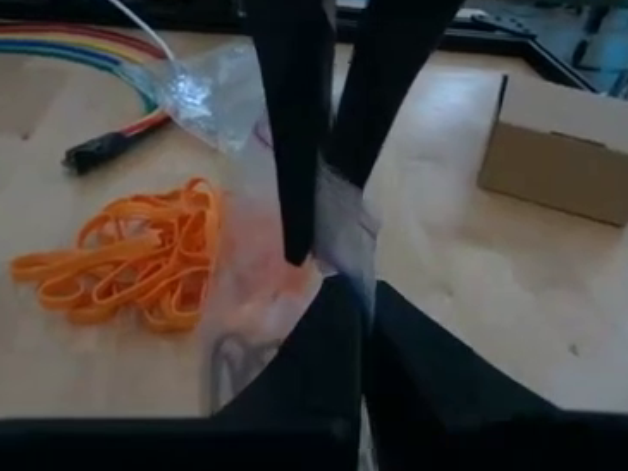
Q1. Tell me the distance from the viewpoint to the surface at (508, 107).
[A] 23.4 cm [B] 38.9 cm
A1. [B] 38.9 cm

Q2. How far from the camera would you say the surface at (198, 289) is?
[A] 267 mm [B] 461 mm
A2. [A] 267 mm

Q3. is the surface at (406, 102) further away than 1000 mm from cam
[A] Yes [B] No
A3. [B] No

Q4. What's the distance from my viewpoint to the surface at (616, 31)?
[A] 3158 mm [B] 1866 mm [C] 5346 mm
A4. [A] 3158 mm

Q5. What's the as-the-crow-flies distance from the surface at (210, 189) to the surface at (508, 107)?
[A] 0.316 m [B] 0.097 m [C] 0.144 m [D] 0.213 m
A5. [D] 0.213 m

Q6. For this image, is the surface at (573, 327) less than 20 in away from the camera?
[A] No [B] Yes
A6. [B] Yes

